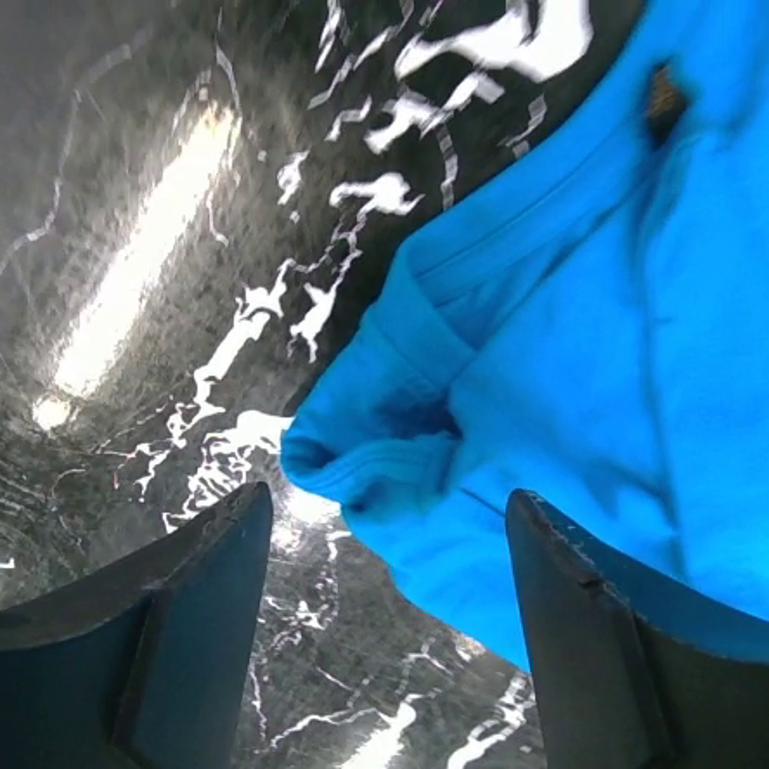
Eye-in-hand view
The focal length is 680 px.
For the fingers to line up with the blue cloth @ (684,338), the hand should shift 88 mm to the right.
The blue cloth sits 202 mm from the camera.
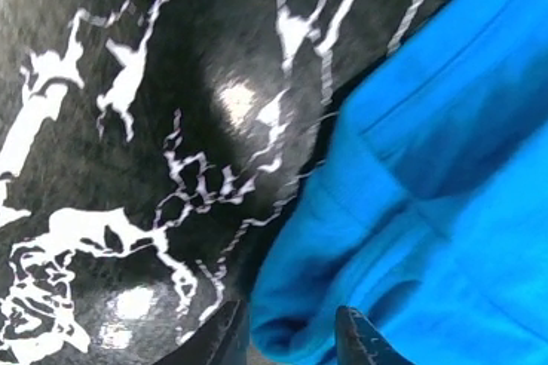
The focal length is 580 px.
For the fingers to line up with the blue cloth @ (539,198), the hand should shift 74 mm to the right.
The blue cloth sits 173 mm from the camera.
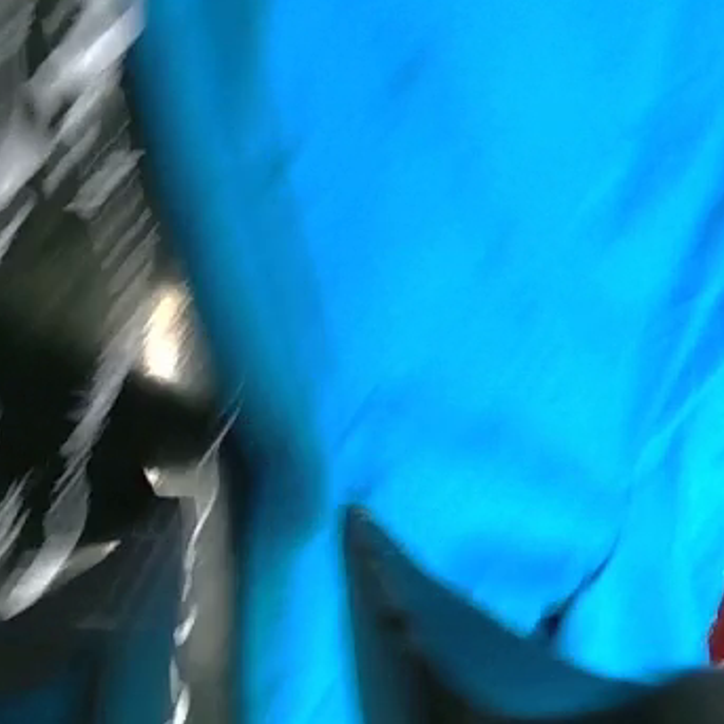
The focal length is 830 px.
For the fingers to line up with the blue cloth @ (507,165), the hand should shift 49 mm to the right.
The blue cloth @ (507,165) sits 167 mm from the camera.
